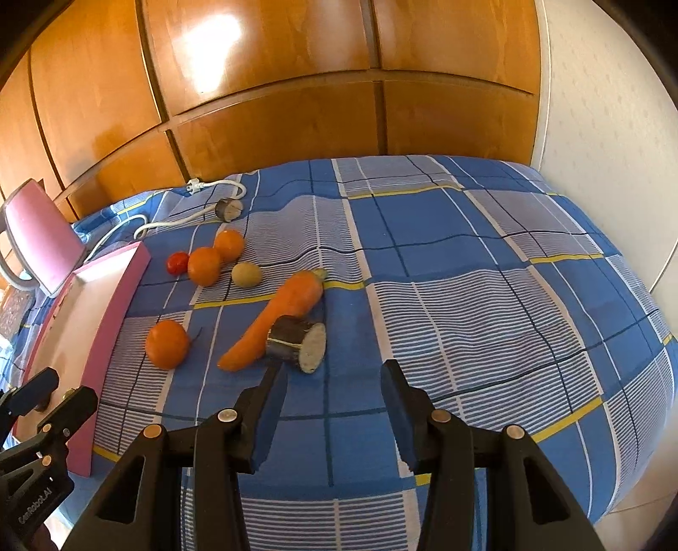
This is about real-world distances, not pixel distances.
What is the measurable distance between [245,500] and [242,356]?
0.313 ft

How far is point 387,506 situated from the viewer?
10.3cm

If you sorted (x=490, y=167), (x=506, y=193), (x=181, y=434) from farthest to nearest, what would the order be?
(x=490, y=167) > (x=506, y=193) > (x=181, y=434)

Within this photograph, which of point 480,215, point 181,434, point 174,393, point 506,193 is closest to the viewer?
point 181,434

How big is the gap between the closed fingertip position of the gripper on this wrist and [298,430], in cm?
4.9

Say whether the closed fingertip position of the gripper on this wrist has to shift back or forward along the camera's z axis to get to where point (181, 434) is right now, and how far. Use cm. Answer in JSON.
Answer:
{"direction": "back", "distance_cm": 6.3}

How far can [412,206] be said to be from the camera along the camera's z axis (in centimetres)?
29.1

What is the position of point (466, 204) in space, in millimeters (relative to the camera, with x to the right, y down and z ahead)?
(169, -116, 286)

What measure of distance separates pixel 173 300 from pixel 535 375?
1.077ft

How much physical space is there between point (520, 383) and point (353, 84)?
1.550ft

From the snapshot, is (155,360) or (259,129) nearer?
(155,360)

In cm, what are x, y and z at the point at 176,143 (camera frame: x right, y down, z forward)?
(-30.5, -29.5, 37.5)

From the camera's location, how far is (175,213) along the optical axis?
1.151 ft

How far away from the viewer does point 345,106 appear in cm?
36.5

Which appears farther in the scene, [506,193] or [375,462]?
[506,193]

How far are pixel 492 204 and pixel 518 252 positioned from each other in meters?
0.100

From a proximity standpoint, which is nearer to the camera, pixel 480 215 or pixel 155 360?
pixel 155 360

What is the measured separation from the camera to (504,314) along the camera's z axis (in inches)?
6.95

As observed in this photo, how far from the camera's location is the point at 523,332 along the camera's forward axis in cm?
16.3

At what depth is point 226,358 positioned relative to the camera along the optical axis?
6.34 inches

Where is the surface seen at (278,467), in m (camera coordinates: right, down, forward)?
(-0.032, 0.099, 0.123)

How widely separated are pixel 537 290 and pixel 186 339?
1.010 ft

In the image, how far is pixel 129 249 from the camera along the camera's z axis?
0.279 meters

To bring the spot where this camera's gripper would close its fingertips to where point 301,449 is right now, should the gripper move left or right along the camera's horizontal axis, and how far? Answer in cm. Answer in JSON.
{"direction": "left", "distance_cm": 2.0}

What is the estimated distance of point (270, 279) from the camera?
9.30 inches

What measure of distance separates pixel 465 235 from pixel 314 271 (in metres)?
0.165

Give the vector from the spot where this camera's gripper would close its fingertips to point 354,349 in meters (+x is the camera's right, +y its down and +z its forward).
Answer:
(0.013, 0.000, 0.045)
